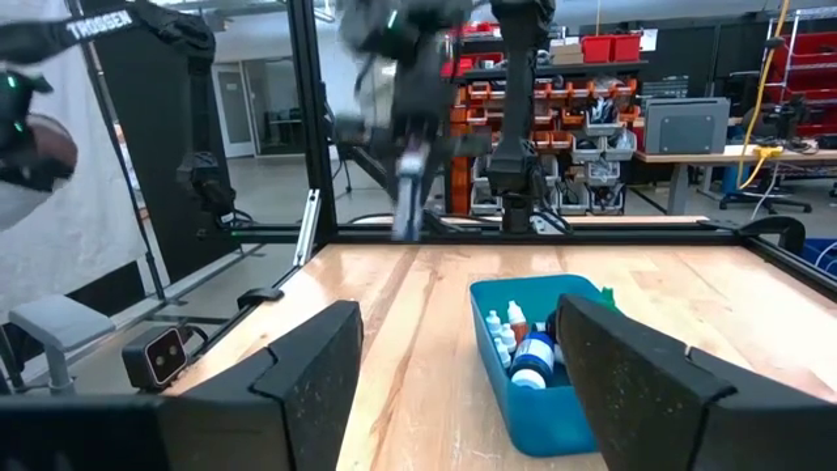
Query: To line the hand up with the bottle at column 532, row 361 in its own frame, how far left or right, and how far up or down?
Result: 8 cm to the right / 17 cm down
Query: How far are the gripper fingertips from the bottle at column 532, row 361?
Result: 27 cm
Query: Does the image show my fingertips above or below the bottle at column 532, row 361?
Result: above
